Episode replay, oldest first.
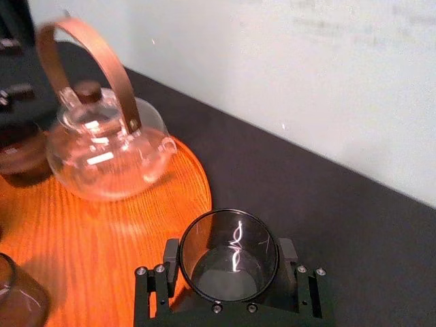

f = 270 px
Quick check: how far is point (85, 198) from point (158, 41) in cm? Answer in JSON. {"estimate_cm": 31.8}
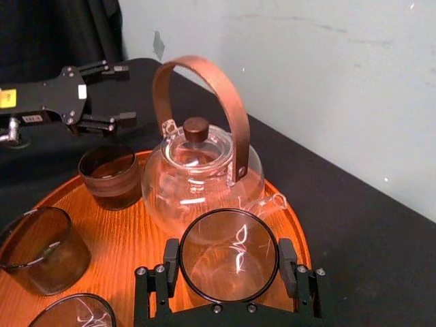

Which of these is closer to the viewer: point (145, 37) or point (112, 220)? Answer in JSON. {"estimate": "point (112, 220)"}
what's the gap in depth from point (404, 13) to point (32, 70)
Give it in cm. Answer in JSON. {"estimate_cm": 58.8}
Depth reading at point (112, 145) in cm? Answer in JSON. {"estimate_cm": 35.6}
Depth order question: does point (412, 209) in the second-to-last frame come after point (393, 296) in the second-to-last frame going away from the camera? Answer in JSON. {"estimate": true}
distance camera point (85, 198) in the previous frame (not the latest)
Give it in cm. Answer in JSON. {"estimate_cm": 30.7}
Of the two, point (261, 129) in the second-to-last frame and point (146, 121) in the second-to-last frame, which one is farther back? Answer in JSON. {"estimate": "point (261, 129) in the second-to-last frame"}
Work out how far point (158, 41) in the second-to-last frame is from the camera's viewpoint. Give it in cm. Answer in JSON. {"estimate_cm": 48.0}
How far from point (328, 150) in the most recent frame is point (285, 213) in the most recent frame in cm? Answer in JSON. {"estimate_cm": 14.0}
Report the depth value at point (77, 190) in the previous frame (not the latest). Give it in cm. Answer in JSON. {"estimate_cm": 29.9}
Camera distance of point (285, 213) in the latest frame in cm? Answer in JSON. {"estimate_cm": 33.0}
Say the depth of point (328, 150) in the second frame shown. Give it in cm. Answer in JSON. {"estimate_cm": 40.5}
